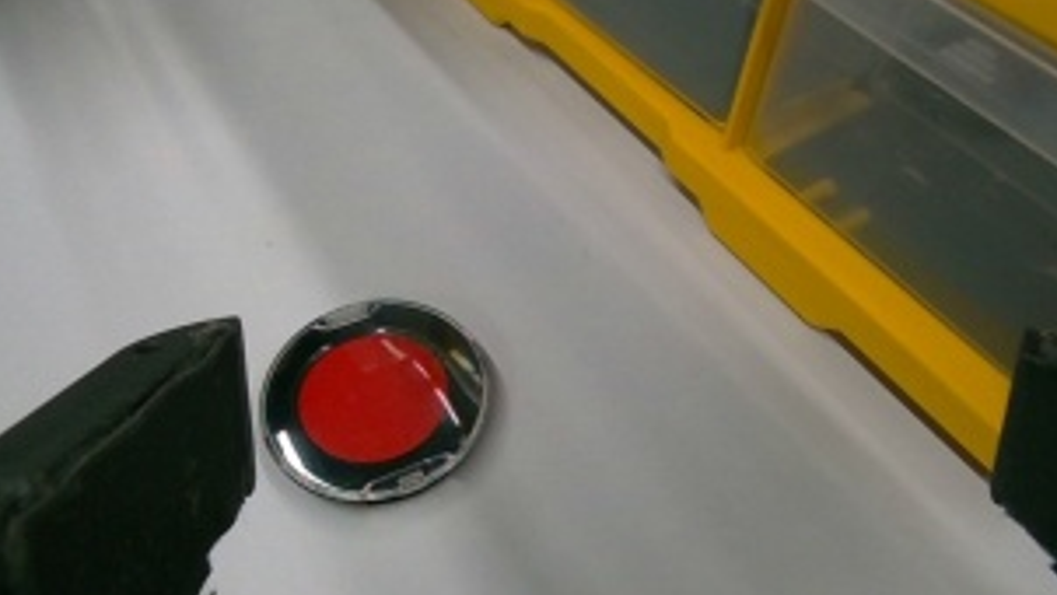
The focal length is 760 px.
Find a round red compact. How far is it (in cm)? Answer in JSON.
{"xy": [379, 379], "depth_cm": 21.1}
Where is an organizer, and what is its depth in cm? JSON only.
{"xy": [869, 75], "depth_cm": 19.8}
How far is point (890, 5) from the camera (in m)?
0.17
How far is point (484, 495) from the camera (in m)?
0.20
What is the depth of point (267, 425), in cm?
20.5
